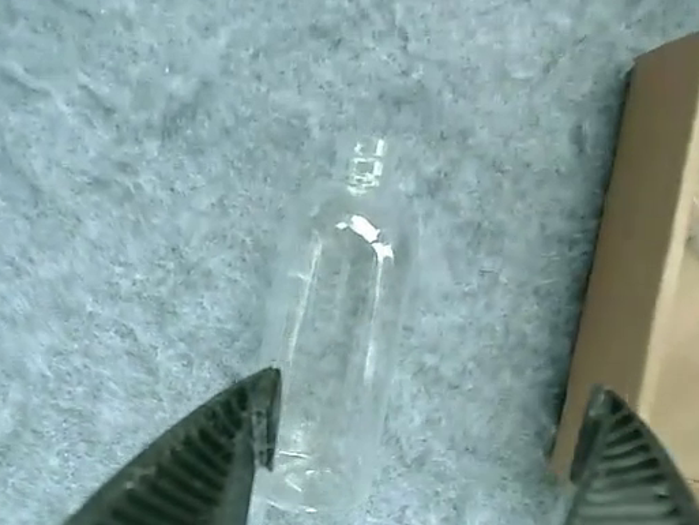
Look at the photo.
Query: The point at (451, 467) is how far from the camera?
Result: approximately 0.223 m
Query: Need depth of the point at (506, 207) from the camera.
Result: approximately 0.215 m
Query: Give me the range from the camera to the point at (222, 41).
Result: approximately 0.196 m
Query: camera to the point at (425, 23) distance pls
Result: approximately 0.205 m
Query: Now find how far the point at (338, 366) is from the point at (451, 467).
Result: approximately 0.057 m
